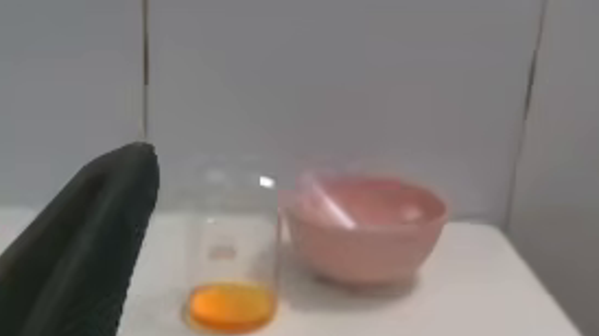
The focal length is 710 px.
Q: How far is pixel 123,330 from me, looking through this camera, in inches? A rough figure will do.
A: 21 in
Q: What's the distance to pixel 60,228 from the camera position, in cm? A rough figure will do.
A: 10 cm
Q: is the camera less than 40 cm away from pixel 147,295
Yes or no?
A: no
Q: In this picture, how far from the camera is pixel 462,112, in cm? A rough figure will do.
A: 76 cm
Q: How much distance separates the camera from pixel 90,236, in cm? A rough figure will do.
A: 10 cm
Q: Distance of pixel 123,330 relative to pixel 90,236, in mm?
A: 474 mm
